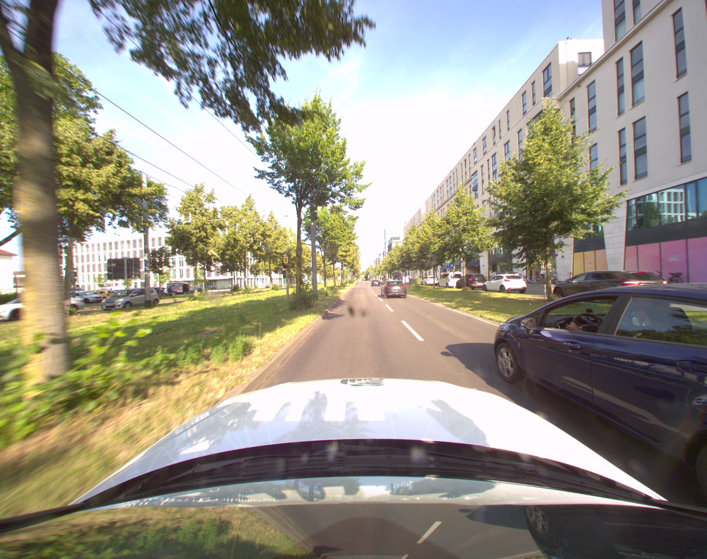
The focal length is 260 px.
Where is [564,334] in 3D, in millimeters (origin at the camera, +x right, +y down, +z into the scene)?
(2253, 610, 2892)

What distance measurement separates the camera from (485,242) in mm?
21465

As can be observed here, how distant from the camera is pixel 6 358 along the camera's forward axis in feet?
18.1

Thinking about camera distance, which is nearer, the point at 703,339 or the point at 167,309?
the point at 703,339

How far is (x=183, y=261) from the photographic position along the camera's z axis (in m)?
79.4

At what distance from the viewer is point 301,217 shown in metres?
13.0

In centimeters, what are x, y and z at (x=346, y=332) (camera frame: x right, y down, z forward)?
(-35, 159, 789)

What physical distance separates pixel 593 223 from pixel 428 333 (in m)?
10.6

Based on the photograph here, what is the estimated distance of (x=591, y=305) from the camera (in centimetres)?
287

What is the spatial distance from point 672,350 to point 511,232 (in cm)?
1218

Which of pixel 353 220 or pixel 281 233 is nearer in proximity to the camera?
pixel 353 220

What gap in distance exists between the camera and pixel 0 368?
15.9 feet

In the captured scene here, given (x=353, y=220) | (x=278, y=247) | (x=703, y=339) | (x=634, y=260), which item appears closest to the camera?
(x=703, y=339)

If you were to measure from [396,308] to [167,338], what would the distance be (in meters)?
9.93

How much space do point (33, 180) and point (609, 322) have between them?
19.6ft

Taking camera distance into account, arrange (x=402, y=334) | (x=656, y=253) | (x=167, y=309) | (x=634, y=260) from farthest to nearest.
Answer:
(x=634, y=260) > (x=656, y=253) > (x=167, y=309) > (x=402, y=334)

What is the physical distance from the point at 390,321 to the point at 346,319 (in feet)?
5.76

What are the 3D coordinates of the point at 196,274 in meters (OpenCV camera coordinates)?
(-13.78, -0.30, 22.54)

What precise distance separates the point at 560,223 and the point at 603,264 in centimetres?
1891

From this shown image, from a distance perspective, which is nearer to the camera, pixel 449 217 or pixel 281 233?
pixel 449 217

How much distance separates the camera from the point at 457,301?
1587 centimetres

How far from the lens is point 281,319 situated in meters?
9.47

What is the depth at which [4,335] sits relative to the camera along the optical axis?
890cm
